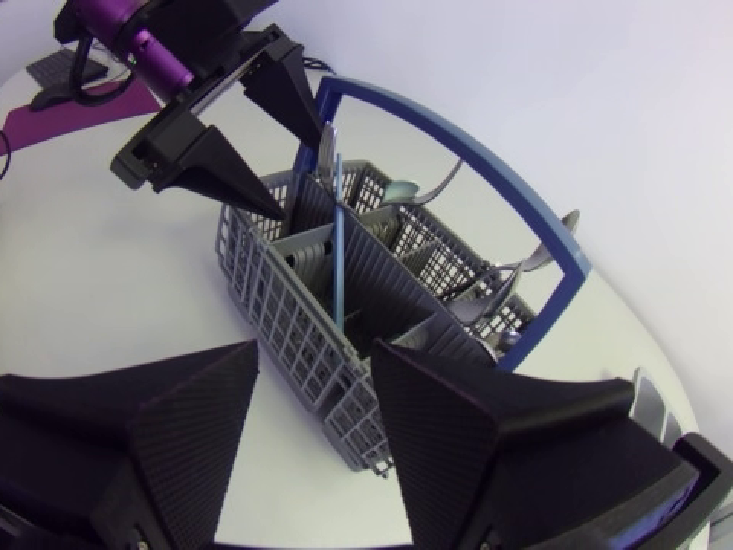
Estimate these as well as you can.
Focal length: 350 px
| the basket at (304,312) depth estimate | 0.20 meters. |
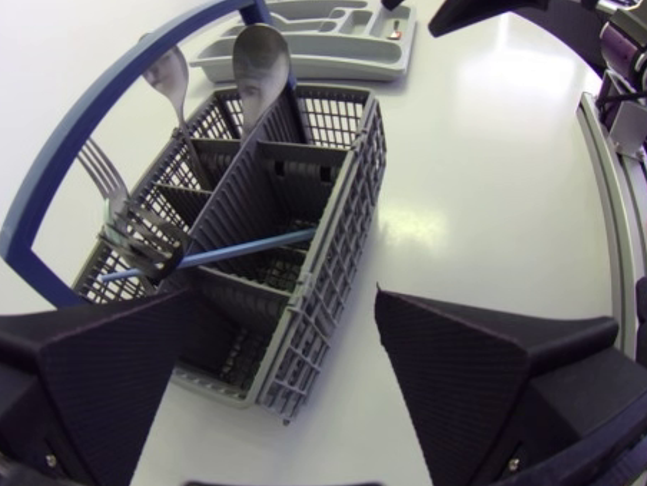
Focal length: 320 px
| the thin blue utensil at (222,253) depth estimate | 0.18 meters. |
